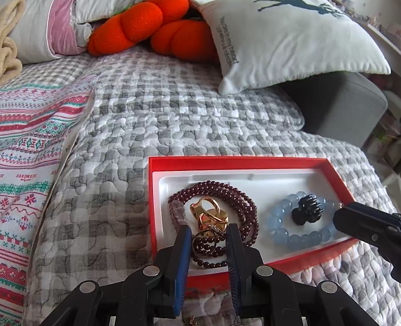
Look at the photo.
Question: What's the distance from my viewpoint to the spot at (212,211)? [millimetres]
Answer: The camera is 147 millimetres from the spot at (212,211).

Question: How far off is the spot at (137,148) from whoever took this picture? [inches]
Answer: Maybe 9.4 inches.

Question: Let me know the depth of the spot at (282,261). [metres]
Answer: About 0.111 metres from the camera.

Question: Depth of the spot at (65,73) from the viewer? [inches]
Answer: 19.2 inches, roughly.

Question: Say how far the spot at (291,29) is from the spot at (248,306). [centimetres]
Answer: About 44.8 centimetres.

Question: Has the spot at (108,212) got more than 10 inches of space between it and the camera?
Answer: no

